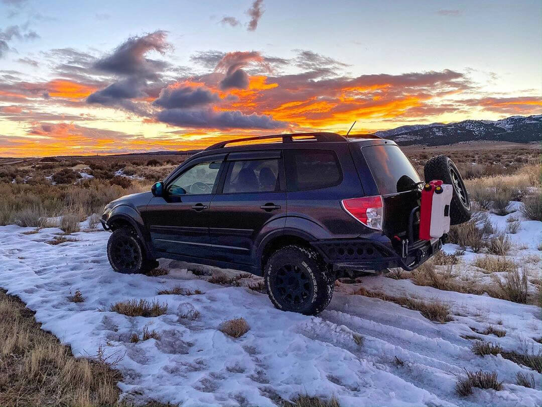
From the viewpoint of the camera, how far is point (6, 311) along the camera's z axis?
189 inches

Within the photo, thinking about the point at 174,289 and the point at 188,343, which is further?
the point at 174,289

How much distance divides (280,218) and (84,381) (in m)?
2.54

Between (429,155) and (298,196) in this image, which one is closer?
(298,196)

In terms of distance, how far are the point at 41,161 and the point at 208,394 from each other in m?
54.0

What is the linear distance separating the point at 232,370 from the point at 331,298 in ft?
6.12

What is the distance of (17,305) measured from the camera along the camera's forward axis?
16.9ft

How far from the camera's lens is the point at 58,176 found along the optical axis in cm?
2492

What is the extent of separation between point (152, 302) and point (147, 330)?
748 mm

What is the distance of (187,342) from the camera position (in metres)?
4.12

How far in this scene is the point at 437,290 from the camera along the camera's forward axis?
559 cm

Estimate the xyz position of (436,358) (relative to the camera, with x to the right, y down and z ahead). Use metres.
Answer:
(1.56, 1.45, 3.76)

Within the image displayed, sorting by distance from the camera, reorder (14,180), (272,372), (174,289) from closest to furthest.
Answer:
(272,372) → (174,289) → (14,180)

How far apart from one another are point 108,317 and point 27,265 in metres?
3.49

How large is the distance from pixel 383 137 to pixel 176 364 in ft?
11.4

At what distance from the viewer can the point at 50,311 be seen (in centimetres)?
496

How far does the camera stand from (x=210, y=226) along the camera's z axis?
545 centimetres

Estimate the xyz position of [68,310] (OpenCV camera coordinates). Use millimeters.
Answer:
(-2554, 1342, 5027)

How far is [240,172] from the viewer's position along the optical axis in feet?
17.5

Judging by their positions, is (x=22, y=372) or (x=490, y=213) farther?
(x=490, y=213)

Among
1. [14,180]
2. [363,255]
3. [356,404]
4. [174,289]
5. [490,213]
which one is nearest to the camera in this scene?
[356,404]

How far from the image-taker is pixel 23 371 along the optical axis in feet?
11.4

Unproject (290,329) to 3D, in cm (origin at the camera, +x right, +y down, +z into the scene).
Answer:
(21, 135, 428)
